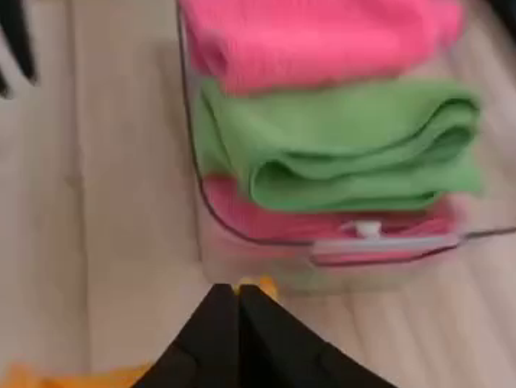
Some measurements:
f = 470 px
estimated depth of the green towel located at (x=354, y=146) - 24 centimetres.
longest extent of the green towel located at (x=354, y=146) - 15 centimetres.
